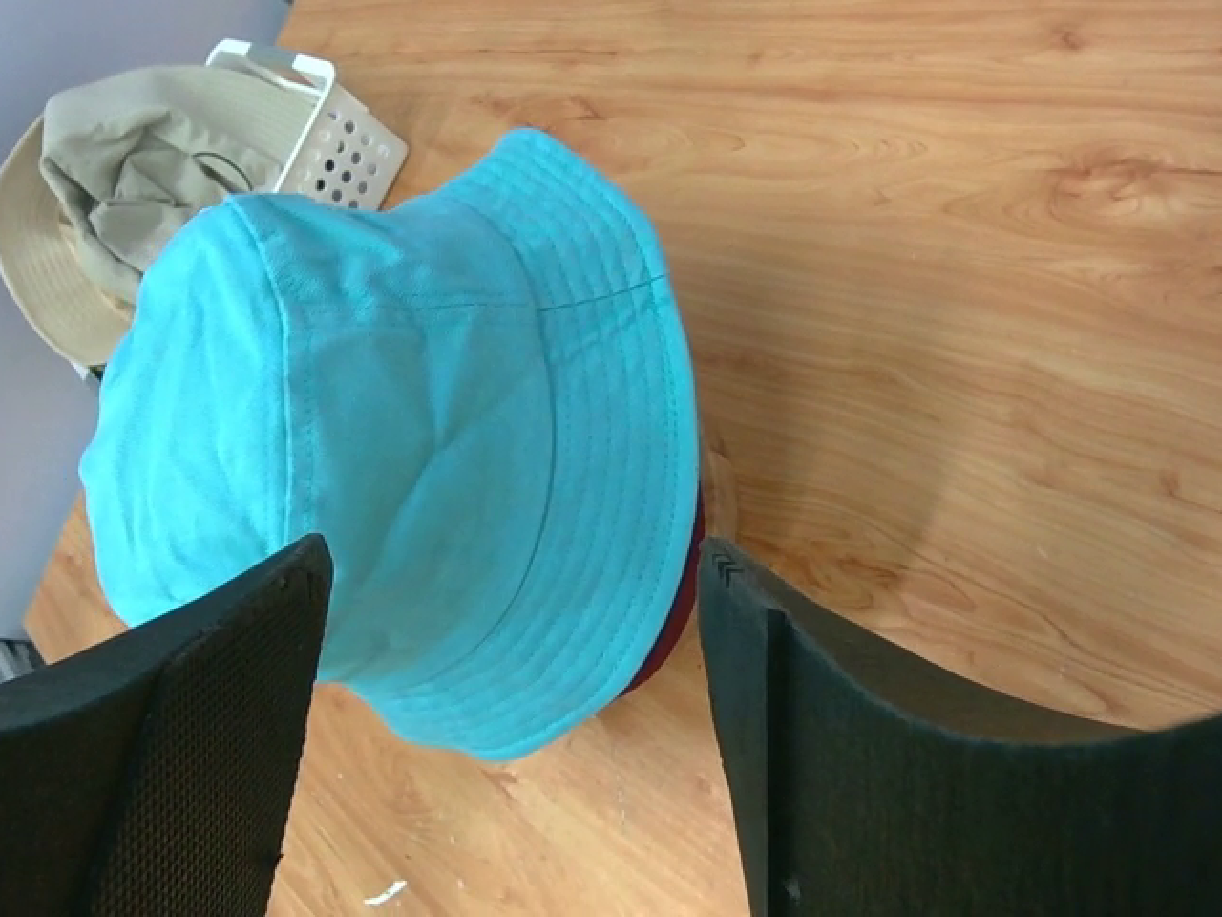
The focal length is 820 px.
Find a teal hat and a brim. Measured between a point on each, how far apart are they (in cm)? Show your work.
Teal hat: at (401, 386), depth ≈ 22.7 cm
Brim: at (552, 667), depth ≈ 27.4 cm
Difference across the image ≈ 9.9 cm
Depth difference = 27.4 - 22.7 = 4.7 cm
Distance = √(difference across the image² + depth difference²) = √(9.9² + 4.7²) = 11.0 cm
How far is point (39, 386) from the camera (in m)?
0.782
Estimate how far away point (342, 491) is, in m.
0.217
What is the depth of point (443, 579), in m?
0.244
